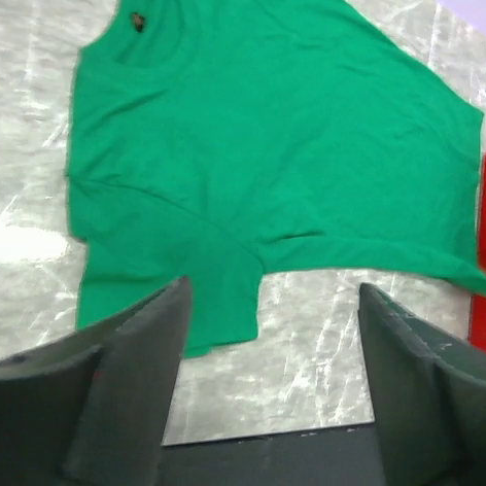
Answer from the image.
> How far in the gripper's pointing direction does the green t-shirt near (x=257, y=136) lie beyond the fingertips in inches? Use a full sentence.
The approach-axis offset between the TCP and the green t-shirt is 12.0 in.
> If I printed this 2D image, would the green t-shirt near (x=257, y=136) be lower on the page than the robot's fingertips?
No.
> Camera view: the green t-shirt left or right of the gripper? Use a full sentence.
The lateral correction needed for the green t-shirt is to the left.
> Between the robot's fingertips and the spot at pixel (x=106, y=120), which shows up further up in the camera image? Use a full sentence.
The spot at pixel (x=106, y=120) is further up in the camera image.
